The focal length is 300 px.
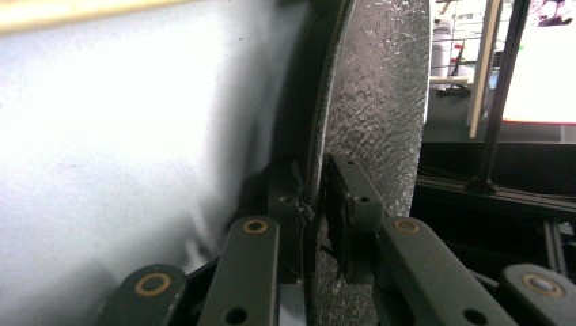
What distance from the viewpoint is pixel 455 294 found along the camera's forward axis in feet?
0.17

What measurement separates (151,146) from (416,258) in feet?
0.19

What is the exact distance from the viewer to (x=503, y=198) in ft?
3.14

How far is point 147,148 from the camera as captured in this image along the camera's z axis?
6.0 cm

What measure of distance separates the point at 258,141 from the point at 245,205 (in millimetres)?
23

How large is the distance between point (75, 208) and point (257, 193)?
0.144 feet

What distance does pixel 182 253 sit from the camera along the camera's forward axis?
0.06m

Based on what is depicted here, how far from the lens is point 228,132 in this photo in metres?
0.08

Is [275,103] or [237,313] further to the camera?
[275,103]

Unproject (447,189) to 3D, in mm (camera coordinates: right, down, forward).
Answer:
(573, 92, 1045)

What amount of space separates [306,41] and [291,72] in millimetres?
11

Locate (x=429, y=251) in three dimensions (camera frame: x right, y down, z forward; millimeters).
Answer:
(30, 19, 62)

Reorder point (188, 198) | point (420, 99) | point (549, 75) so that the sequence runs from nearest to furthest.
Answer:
point (188, 198) → point (420, 99) → point (549, 75)

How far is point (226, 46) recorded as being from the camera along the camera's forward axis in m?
0.07

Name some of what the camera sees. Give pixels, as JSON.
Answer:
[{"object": "thin textured disc", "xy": [381, 114]}]

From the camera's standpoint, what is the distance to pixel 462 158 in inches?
44.29

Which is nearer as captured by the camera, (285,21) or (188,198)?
(188,198)

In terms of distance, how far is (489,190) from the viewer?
1.02 metres
